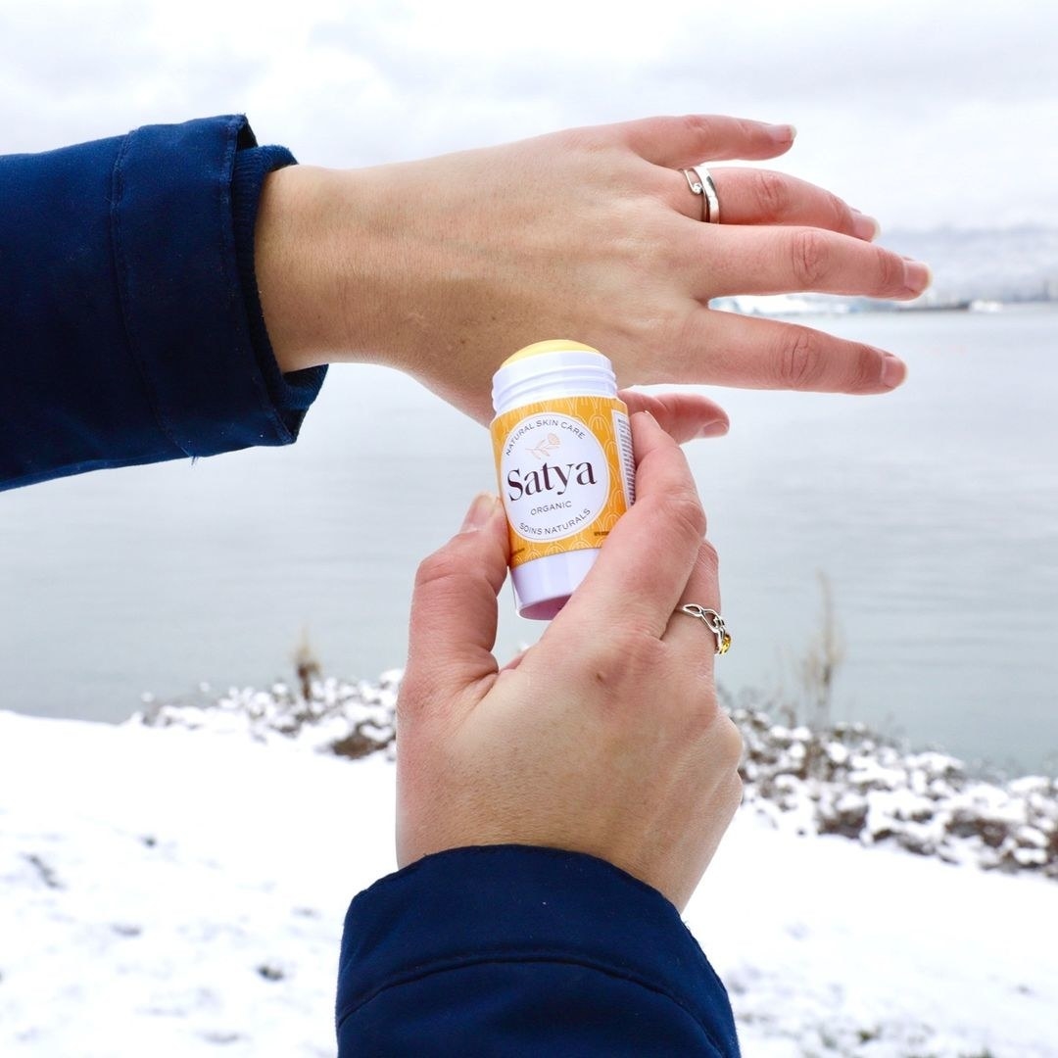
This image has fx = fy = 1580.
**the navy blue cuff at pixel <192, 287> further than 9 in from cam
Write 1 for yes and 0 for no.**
1

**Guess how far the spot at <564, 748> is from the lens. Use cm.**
34.5 cm

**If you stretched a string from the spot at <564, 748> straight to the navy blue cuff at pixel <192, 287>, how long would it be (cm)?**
18.8 cm

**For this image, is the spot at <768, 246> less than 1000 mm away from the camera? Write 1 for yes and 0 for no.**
1

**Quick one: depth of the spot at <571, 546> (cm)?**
40.9 cm

